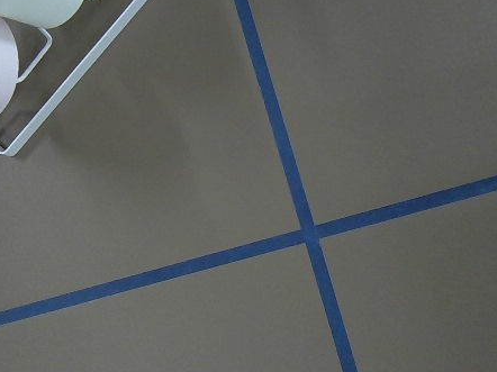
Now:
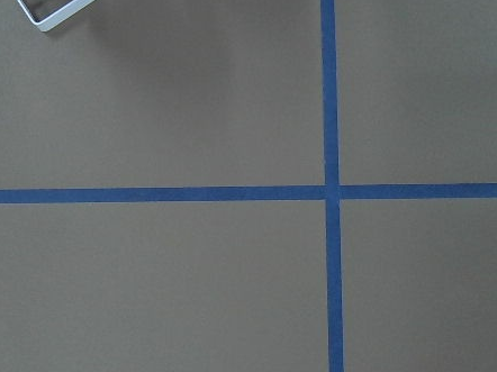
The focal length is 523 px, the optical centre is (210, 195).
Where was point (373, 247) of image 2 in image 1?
[364, 276]
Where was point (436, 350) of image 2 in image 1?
[452, 361]
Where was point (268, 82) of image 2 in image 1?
[223, 147]
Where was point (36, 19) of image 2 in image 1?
[2, 147]
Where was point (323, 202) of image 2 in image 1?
[304, 246]
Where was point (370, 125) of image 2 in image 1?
[329, 161]
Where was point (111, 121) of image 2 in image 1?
[91, 221]
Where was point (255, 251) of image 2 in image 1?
[253, 307]
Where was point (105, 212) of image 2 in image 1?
[107, 306]
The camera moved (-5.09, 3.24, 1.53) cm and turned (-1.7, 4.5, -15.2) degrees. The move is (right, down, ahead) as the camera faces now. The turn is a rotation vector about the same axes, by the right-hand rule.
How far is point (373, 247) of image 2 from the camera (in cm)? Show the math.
Match in image 1: (364, 276)
Lens distortion: small
With the camera's turn undone = (364, 276) rotated by (1.7, -4.5, 15.2) degrees = (296, 290)
Parallax in x = 296 - 373 = -77 px
Pixels from centre = 296 - 210 = 86 px
Depth = (focal length × move right - pixels from centre × move ahead) / parallax = (523 × (-5.09) - 86 × 1.53) / (-77) = (-2662.07 - 131.58) / (-77) = -2793.65 / (-77) = 36.3 cm
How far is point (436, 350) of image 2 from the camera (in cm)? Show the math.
Match in image 1: (452, 361)
Lens distortion: small
With the camera's turn undone = (452, 361) rotated by (1.7, -4.5, 15.2) degrees = (355, 390)
Parallax in x = 355 - 436 = -81 px
Pixels from centre = 355 - 210 = 145 px
Depth = (focal length × move right - pixels from centre × move ahead) / parallax = (523 × (-5.09) - 145 × 1.53) / (-81) = (-2662.07 - 221.85) / (-81) = -2883.92 / (-81) = 35.6 cm
